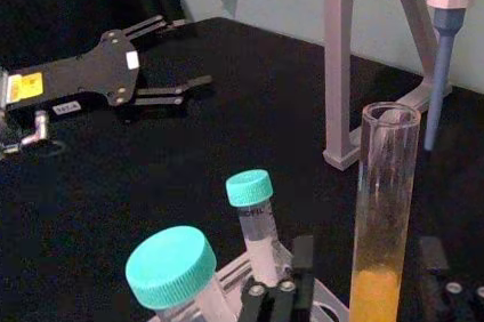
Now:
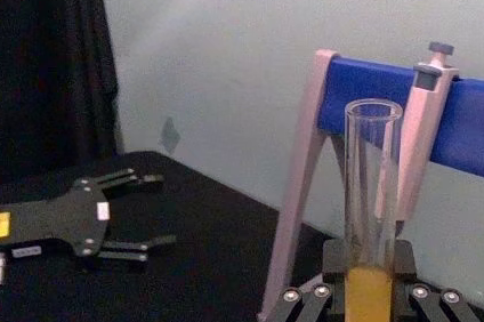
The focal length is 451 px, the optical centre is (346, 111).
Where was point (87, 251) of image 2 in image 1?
[120, 100]
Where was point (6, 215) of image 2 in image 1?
[38, 74]
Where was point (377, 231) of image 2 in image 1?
moved
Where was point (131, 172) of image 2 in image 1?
[160, 19]
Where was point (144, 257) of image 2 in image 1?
[179, 100]
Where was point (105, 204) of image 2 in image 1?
[134, 54]
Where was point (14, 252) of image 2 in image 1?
[55, 109]
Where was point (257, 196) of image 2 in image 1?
[322, 43]
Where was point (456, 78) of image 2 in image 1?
out of view
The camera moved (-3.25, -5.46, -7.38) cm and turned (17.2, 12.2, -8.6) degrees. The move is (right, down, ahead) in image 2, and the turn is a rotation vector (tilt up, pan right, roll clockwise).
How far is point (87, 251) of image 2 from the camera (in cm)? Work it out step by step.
Match in image 1: (120, 100)
Lens distortion: small
Corrected for the turn = (120, 100) rotated by (-17.2, -12.2, 8.6) degrees = (-32, 198)
Shift in x = -32 − 87 = -119 px
Pixels from centre = -32 − 346 = -378 px
Depth = (focal length × move right − pixels from centre × move ahead) ÷ shift = (451 × (-3.25) − (-378) × (-7.38)) ÷ (-119) = (-1465.75 − 2789.64) ÷ (-119) = -4255.39 ÷ (-119) = 35.8 cm
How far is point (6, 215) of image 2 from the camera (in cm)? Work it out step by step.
Match in image 1: (38, 74)
Lens distortion: too large to triangulate
Depth ≈ 36.1 cm
